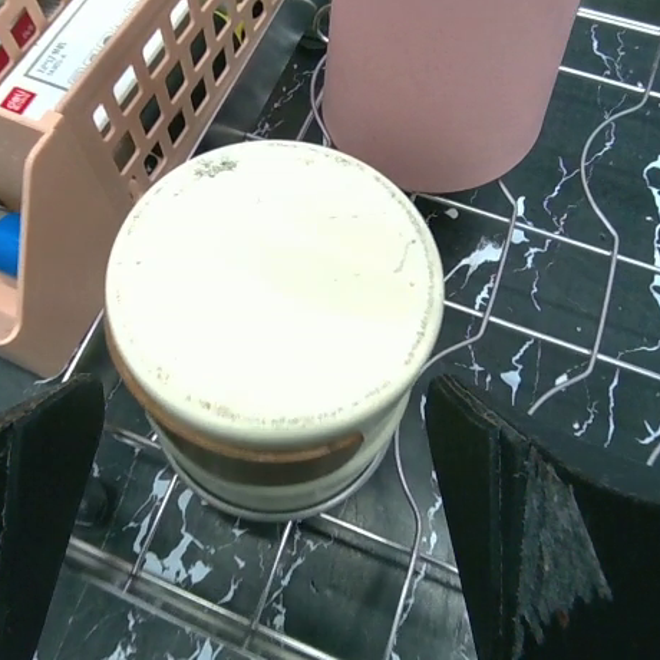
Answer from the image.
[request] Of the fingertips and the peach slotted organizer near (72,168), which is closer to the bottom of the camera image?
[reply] The fingertips
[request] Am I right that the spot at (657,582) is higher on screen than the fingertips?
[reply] No
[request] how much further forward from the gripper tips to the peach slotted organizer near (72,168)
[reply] 8.2cm
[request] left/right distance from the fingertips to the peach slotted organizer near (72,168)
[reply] Left 6.7cm
